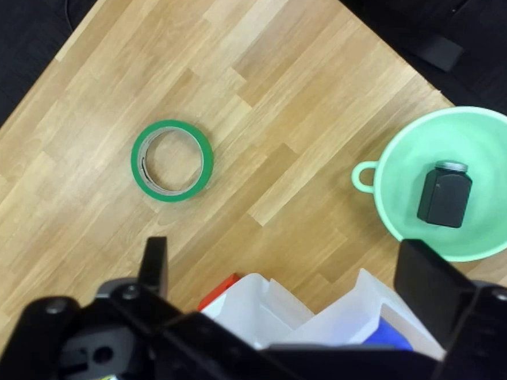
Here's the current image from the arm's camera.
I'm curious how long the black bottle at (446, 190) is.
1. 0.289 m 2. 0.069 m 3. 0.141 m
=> 2. 0.069 m
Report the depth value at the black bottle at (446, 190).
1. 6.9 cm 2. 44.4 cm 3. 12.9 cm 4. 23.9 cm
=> 2. 44.4 cm
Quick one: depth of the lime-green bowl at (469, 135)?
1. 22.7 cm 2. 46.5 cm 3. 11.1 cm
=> 2. 46.5 cm
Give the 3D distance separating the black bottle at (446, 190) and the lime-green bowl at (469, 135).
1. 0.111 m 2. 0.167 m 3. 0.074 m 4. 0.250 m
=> 3. 0.074 m
